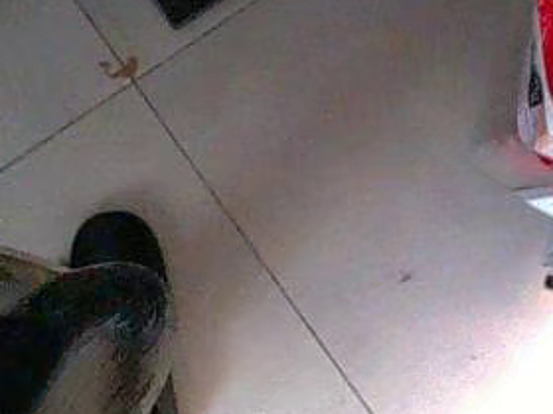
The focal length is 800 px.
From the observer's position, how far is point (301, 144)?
622mm

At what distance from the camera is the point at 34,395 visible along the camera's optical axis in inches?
2.87

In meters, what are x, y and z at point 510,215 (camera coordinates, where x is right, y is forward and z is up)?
(0.187, 0.626, -0.007)

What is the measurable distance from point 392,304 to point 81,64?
0.299 m

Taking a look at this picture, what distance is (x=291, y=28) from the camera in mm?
618

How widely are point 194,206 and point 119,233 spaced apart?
0.060 m

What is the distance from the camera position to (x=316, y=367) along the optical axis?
2.072 ft

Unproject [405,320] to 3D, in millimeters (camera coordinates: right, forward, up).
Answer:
(102, 625, -90)

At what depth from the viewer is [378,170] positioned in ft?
2.046

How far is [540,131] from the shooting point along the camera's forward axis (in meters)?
0.385

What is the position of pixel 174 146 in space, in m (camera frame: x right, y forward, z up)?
(-0.076, 0.619, 0.046)

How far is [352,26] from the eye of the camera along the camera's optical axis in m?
0.619

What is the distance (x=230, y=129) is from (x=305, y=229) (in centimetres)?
9.7

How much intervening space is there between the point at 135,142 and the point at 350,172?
0.166 meters

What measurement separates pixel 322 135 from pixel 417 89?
83 mm

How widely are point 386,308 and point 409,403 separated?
3.06 inches

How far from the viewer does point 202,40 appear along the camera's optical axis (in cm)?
61.6

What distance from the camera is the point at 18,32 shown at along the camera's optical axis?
0.610 meters
